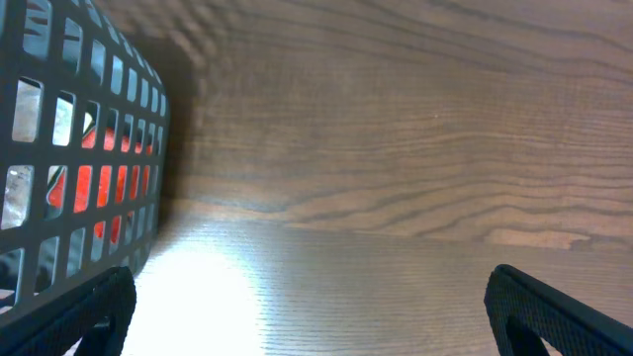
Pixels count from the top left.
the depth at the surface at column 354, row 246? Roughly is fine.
Approx. 35 centimetres.
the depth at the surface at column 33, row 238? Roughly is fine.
Approx. 14 centimetres.
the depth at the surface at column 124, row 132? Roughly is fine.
Approx. 22 centimetres.
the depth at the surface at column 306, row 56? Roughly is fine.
Approx. 35 centimetres.
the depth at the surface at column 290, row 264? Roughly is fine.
Approx. 35 centimetres.
